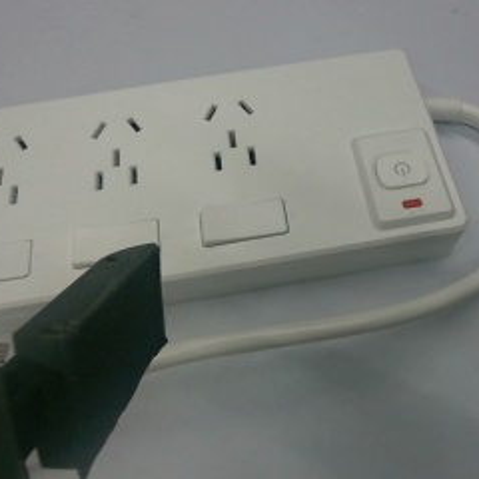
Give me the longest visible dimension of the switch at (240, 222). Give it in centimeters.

I'd guess 2.9 cm.

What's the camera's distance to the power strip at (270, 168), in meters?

That's 0.159 m.

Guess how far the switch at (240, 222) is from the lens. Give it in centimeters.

Looks like 15.0 cm.

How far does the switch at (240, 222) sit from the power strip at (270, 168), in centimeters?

About 2.4 cm apart.

